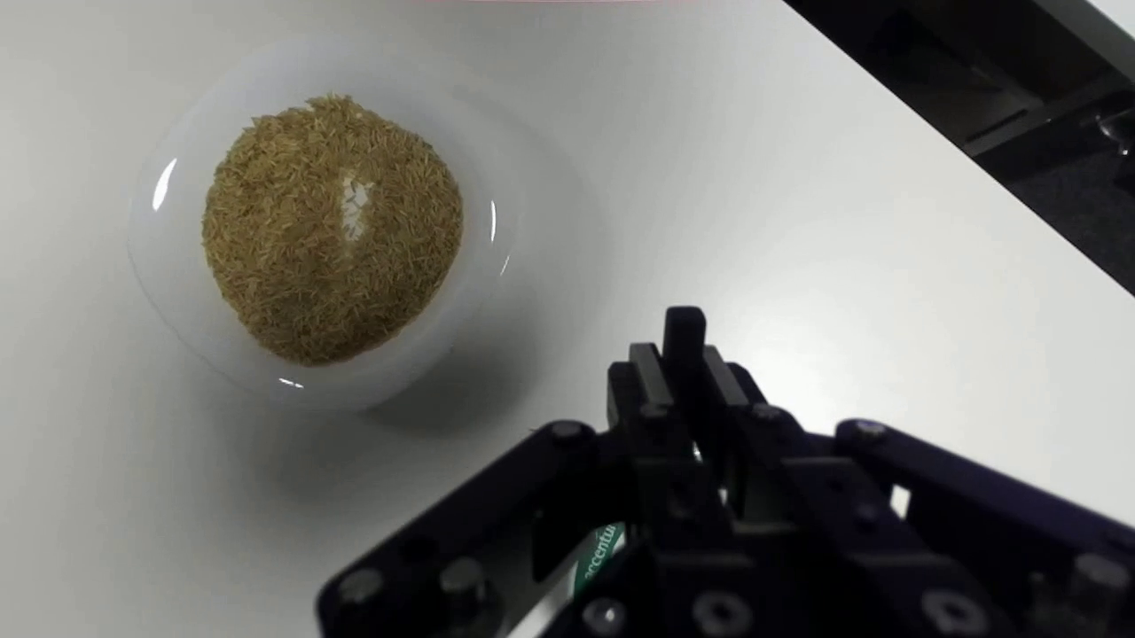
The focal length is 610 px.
1. Ignore everything else; how wide is the white bowl? Use inches. Leave out the unit.
8.2
2. Report the depth value at the white bowl. Use inches. Leave out the unit.
14.8
